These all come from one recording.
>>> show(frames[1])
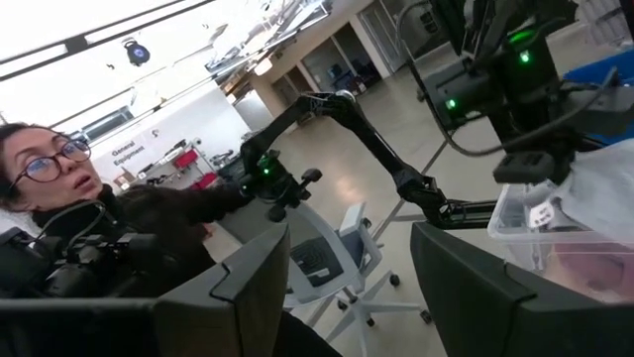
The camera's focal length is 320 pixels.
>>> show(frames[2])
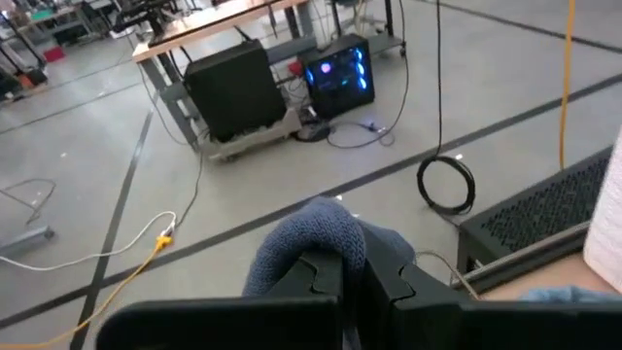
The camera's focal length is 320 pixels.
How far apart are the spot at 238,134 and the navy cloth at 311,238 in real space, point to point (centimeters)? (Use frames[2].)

256.7 centimeters.

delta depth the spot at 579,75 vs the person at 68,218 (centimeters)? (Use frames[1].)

145.6 centimeters.

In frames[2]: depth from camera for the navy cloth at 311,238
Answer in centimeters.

8.5 centimeters.

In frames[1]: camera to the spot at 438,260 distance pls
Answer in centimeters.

8.5 centimeters.

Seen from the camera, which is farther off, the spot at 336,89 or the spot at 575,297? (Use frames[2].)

The spot at 336,89.

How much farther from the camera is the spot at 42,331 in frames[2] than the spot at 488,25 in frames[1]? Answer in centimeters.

138.4 centimeters.

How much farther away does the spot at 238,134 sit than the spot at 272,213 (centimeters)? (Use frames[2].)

59.5 centimeters.

